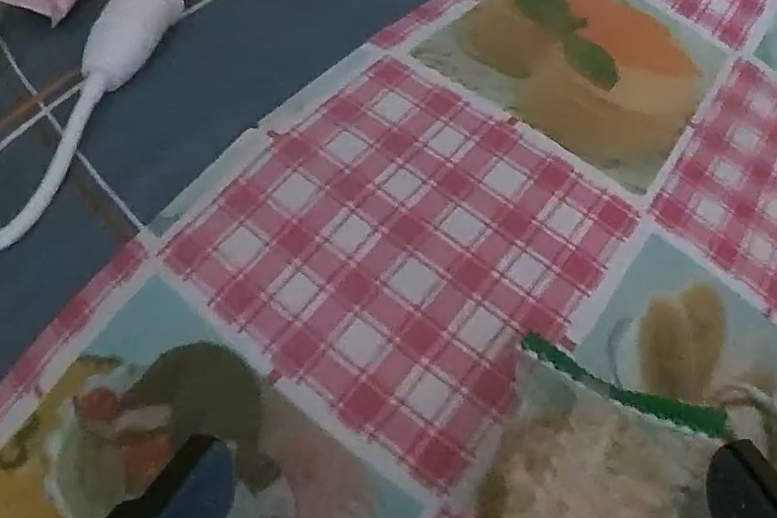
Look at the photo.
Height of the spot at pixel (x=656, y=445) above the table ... 0.021 metres
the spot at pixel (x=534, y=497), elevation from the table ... 0.021 metres
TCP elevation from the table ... 0.034 metres
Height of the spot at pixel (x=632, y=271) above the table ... 0.000 metres
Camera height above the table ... 0.165 metres
